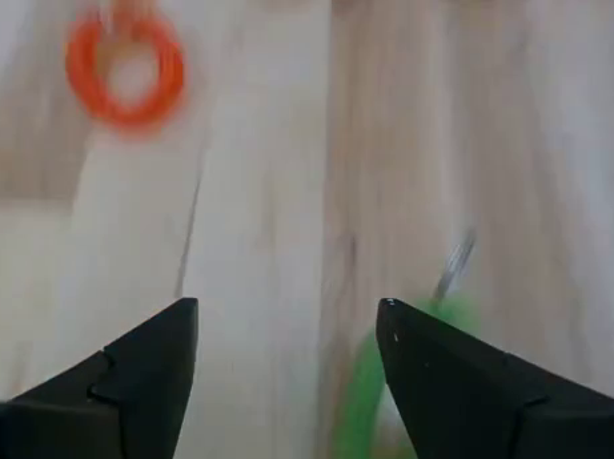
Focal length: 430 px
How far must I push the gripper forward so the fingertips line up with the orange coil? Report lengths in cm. 7.2
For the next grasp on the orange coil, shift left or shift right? left
